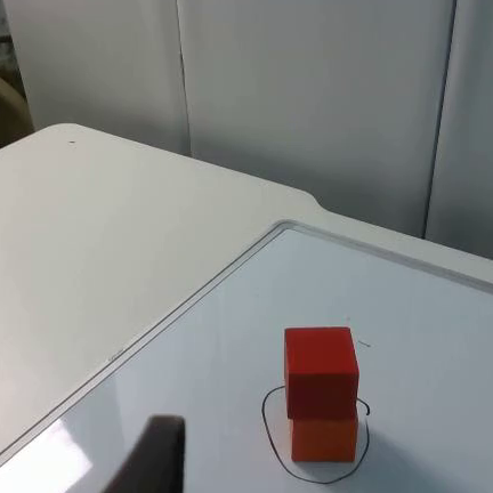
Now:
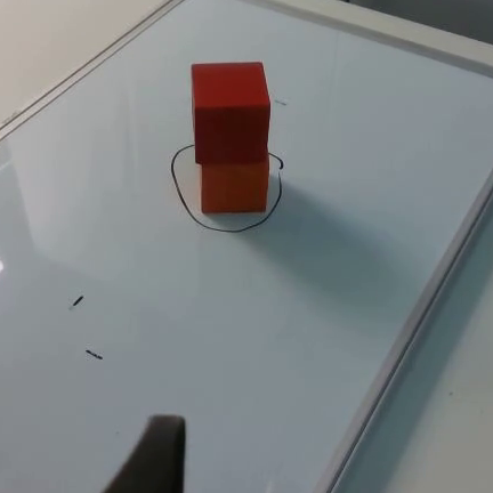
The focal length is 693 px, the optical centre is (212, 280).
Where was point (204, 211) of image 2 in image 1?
[294, 459]
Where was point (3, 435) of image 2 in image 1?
out of view
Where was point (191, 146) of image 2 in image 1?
[281, 392]
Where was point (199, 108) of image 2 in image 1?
[291, 374]
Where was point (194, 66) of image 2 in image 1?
[287, 330]
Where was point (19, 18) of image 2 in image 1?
[126, 258]
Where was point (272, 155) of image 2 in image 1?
[358, 399]
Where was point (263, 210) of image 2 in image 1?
[351, 461]
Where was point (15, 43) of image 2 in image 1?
[122, 282]
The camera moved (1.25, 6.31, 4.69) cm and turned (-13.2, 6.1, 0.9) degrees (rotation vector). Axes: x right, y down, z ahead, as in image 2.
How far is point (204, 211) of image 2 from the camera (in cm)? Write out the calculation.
Match in image 1: (294, 459)
Lens distortion: small
Corrected for the turn = (294, 459) rotated by (13.2, -6.1, -0.9) degrees = (220, 294)
Shift in y = 294 - 211 = 83 px
Pixels from centre = 294 - 280 = 14 px
Depth = (focal length · move down - pixels from centre · move ahead) / shift = (693 · 6.31 - 14 · 4.69) / 83 = (4372.83 - 65.66) / 83 = 4307.17 / 83 = 51.9 cm
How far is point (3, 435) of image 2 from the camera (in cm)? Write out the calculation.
Match in image 1: out of view, so can't triangulate
Estimated depth ≈ 41.4 cm
